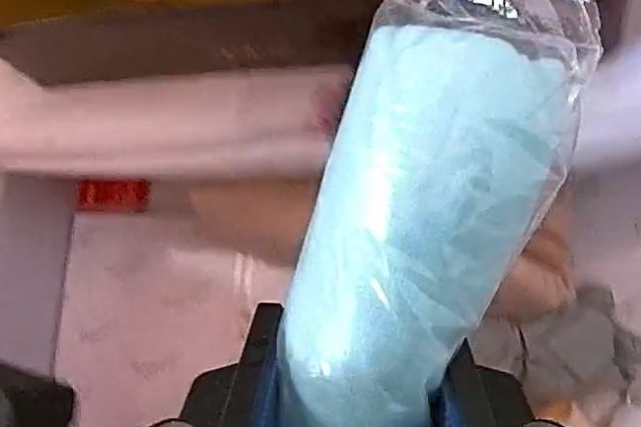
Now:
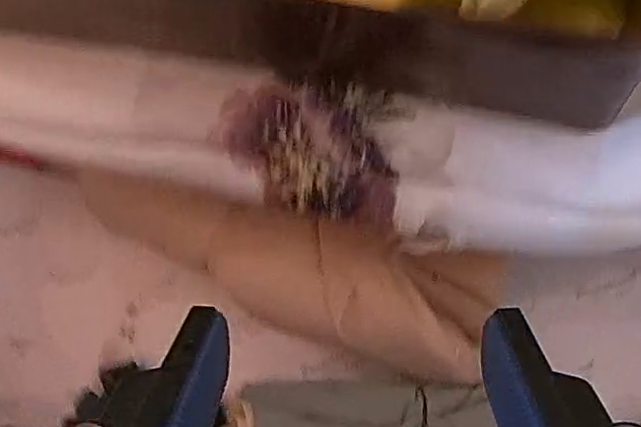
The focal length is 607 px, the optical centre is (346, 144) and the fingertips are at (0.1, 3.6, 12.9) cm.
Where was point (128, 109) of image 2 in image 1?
[231, 119]
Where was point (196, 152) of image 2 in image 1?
[293, 141]
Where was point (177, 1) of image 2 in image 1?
[255, 25]
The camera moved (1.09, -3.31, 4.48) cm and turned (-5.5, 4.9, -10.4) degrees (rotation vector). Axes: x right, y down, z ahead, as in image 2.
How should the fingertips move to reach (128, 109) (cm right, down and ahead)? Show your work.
Match in image 1: (231, 119)
Lens distortion: small
Without the rotation = (231, 119) rotated by (5.5, -4.9, 10.4) degrees = (187, 34)
Parallax in y = 34 - 109 = -75 px
Pixels from centre = 34 - 144 = -110 px
Depth = (focal length * move down - pixels from centre * move ahead) / parallax = (607 * (-3.31) - (-110) * 4.48) / (-75) = (-2009.17 - (-492.8)) / (-75) = -1516.37 / (-75) = 20.2 cm
Right of the camera: about -7.6 cm
Down from the camera: about -1.2 cm
Offset = (right, down, depth) - fingertips = (-7.6, -1.2, 20.2) - (0.1, 3.6, 12.9) = (-7.7, -4.8, 7.3) cm
Would the fingertips close on that exact spot? no
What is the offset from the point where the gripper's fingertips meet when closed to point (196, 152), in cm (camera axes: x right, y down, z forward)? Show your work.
Match in image 1: (293, 141)
Lens distortion: small
Without the rotation = (293, 141) rotated by (5.5, -4.9, 10.4) degrees = (247, 68)
Parallax in y = 68 - 152 = -84 px
Pixels from centre = 68 - 144 = -76 px
Depth = (focal length * move down - pixels from centre * move ahead) / parallax = (607 * (-3.31) - (-76) * 4.48) / (-84) = (-2009.17 - (-340.48)) / (-84) = -1668.69 / (-84) = 19.9 cm
Right of the camera = (x - centre x) * depth / focal length = (196 - 346) * 19.9 / 607 = -4.9 cm
Down from the camera = (y - centre y) * depth / focal length = (152 - 144) * 19.9 / 607 = 0.3 cm
Offset = (right, down, depth) - fingertips = (-4.9, 0.3, 19.9) - (0.1, 3.6, 12.9) = (-5.0, -3.3, 7.0) cm
Would the fingertips close on that exact spot? no
